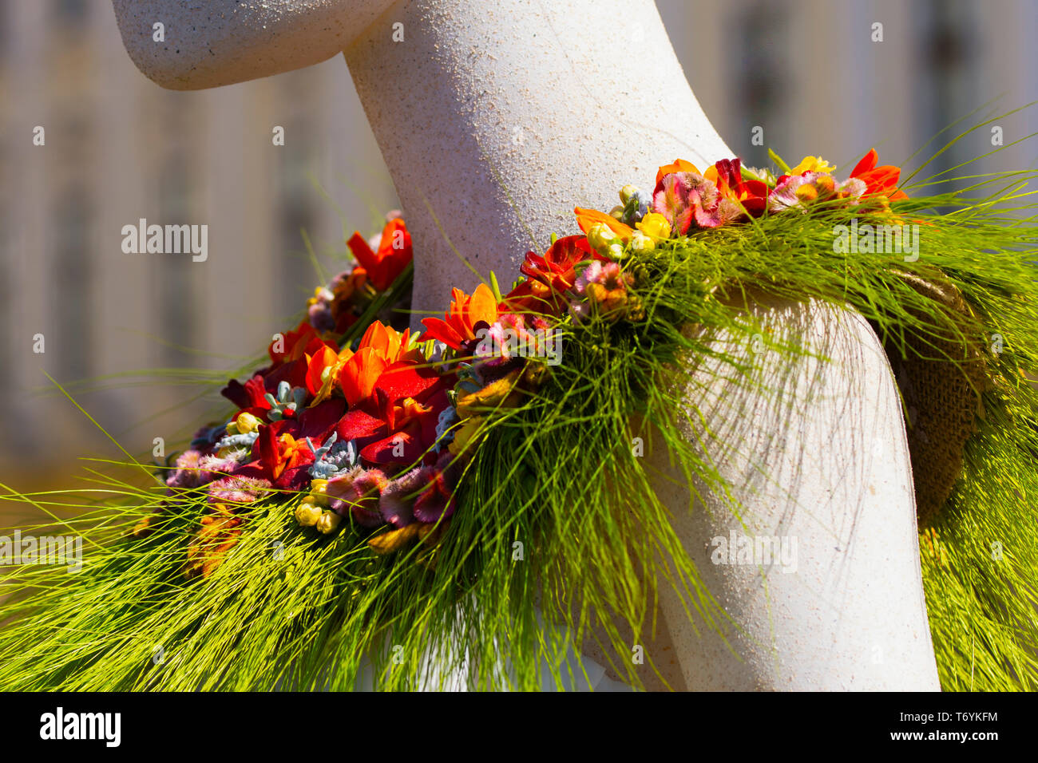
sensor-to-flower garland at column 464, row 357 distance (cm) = 56.7
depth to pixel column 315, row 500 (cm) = 58.8
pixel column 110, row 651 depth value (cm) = 59.6
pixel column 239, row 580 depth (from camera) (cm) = 57.9
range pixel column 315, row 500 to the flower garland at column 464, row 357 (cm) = 10.2
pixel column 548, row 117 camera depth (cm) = 60.5
